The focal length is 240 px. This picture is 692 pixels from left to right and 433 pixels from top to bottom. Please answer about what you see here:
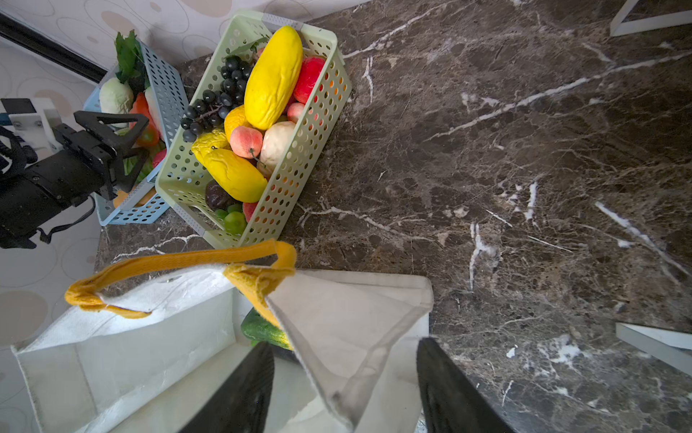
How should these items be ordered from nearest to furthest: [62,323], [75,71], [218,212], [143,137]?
[62,323]
[218,212]
[143,137]
[75,71]

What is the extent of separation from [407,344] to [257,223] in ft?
0.76

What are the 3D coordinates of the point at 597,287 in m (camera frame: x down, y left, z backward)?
(0.066, -0.244, -0.235)

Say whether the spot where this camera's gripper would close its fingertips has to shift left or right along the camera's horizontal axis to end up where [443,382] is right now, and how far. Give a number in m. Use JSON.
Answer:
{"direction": "right", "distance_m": 0.029}

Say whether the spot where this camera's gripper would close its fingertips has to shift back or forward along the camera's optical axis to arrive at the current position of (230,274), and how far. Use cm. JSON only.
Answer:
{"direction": "forward", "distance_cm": 4.7}

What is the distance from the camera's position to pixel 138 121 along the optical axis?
36.9 centimetres

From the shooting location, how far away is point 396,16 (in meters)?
0.36

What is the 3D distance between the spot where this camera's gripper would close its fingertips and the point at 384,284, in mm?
221

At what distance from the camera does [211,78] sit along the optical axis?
0.38m

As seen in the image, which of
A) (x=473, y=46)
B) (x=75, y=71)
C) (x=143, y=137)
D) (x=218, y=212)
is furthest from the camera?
(x=75, y=71)

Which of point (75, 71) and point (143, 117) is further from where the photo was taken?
point (75, 71)

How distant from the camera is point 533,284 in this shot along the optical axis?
254mm

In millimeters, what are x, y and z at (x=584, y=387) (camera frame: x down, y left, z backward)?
(154, -227, -229)

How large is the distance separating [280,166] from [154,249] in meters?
0.40

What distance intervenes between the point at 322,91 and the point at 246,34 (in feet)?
0.66

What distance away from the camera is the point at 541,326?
247 mm

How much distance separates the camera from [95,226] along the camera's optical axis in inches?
24.36

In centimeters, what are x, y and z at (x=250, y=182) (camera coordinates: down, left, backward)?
(-3.8, 12.2, -31.1)

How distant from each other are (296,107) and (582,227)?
0.37 m

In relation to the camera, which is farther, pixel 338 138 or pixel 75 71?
pixel 75 71

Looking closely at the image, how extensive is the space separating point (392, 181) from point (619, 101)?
240mm

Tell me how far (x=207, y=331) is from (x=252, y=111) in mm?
278

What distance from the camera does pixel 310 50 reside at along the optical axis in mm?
336

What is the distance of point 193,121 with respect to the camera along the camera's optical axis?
376mm

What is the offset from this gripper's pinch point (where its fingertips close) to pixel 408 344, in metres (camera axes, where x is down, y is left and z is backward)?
(0.093, -0.074, -0.190)

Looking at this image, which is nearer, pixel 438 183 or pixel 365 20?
pixel 438 183

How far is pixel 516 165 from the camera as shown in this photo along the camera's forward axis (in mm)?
274
